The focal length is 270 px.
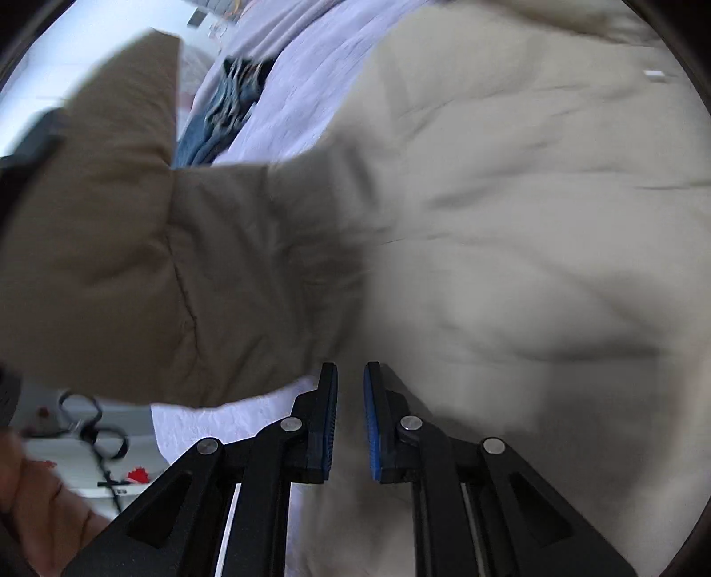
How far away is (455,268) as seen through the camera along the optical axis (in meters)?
0.103

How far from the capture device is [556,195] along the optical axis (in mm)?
77

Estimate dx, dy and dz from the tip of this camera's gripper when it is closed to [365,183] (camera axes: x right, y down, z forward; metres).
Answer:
(0.007, -0.098, 0.003)

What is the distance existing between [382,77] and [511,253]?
123mm

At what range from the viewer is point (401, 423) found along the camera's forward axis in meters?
0.080

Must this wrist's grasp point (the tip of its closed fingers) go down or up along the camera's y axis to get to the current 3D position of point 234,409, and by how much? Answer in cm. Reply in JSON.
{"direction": "down", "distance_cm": 8.1}

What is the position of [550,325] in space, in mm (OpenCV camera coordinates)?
(71, 8, 77)

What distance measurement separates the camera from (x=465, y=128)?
0.096 metres

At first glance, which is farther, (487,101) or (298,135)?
(298,135)

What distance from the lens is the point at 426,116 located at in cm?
10.6

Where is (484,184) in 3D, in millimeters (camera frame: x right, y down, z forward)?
(55, -48, 94)

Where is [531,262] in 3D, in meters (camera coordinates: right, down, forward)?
(0.067, -0.015, 0.083)

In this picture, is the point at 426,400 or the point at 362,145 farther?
the point at 362,145

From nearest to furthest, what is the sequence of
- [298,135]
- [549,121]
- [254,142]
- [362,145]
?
[549,121] < [362,145] < [298,135] < [254,142]

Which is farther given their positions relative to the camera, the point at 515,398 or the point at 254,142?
the point at 254,142

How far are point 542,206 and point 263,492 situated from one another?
12.8cm

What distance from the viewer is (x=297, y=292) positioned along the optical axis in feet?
0.513

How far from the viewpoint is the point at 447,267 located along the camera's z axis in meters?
0.106

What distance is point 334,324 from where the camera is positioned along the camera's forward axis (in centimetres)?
14.7

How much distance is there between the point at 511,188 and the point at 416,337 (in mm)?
74

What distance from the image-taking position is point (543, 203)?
0.080 metres

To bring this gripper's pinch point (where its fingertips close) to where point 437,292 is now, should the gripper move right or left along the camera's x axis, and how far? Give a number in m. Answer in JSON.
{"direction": "right", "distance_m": 0.035}

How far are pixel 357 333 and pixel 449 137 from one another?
0.105 m

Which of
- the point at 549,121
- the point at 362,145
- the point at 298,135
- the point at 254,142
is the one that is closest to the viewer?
the point at 549,121

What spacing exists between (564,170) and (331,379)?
0.423 ft

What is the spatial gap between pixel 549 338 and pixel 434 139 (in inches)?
3.86

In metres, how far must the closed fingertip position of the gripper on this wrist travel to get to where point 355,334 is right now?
0.022
